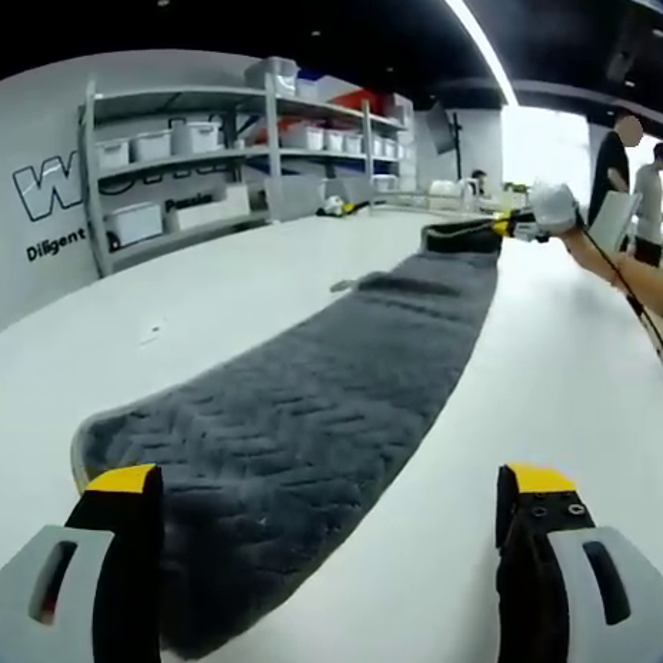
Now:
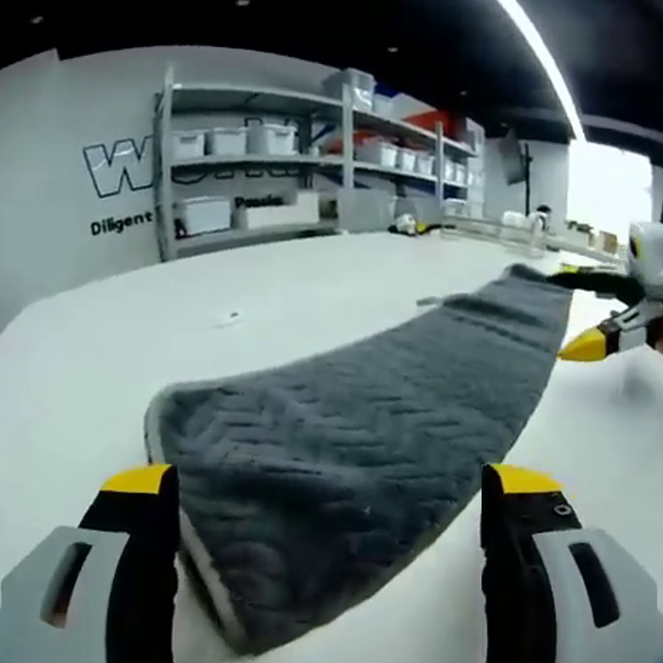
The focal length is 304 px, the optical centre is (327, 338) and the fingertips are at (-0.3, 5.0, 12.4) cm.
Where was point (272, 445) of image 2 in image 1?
[179, 463]
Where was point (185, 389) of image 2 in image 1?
[100, 419]
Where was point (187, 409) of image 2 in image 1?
[104, 439]
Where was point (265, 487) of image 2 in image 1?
[172, 507]
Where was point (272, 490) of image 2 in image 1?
[177, 509]
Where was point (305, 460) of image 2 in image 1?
[207, 476]
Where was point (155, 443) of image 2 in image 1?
[81, 475]
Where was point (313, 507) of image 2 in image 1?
[210, 524]
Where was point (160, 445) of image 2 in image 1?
[86, 476]
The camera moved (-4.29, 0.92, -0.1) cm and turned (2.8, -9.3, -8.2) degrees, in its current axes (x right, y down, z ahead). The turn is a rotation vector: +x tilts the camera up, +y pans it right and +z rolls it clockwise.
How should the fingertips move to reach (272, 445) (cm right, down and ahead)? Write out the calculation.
Same point in image 1: (179, 463)
Lens distortion: too large to triangulate
Depth by eye ≈ 17.3 cm
Right of the camera ≈ -3.4 cm
Down from the camera ≈ 6.4 cm
From the fingertips = (right, down, depth) - fingertips = (-3.4, 6.4, 17.3) - (-0.3, 5.0, 12.4) = (-3.1, 1.4, 4.9) cm
Is that point where the fingertips would close? no
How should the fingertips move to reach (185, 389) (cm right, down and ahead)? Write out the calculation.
Same point in image 1: (100, 419)
Lens distortion: too large to triangulate
Depth by eye ≈ 19.5 cm
Right of the camera ≈ -10.0 cm
Down from the camera ≈ 3.6 cm
From the fingertips = (right, down, depth) - fingertips = (-10.0, 3.6, 19.5) - (-0.3, 5.0, 12.4) = (-9.7, -1.4, 7.1) cm
Is that point where the fingertips would close? no
